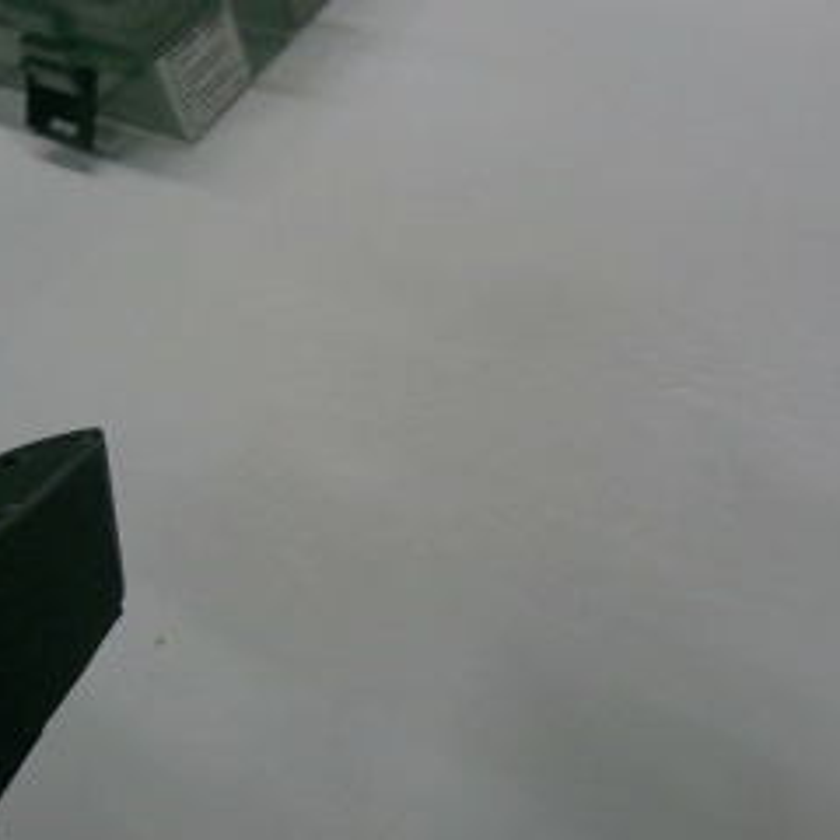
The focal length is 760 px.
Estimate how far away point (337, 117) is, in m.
0.249
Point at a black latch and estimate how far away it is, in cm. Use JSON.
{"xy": [57, 82], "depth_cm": 23.4}
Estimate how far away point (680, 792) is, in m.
0.139
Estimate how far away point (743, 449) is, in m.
0.173
